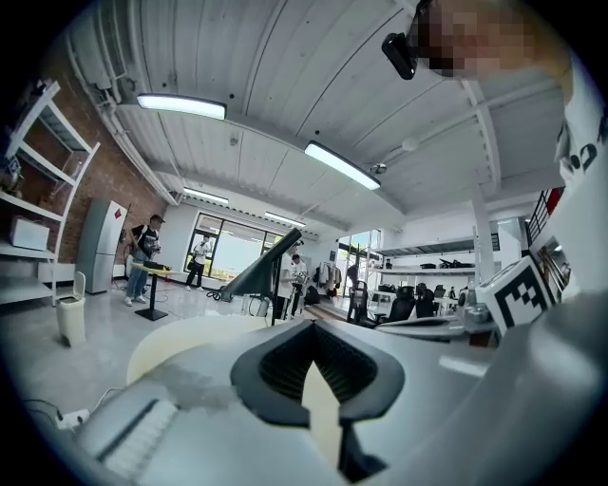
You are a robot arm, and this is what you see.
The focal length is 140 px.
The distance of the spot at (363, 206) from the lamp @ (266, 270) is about 288 cm.
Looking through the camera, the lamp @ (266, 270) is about 40 cm away.
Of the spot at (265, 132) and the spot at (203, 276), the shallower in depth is the spot at (265, 132).
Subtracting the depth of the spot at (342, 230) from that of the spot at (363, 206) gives -99 cm.
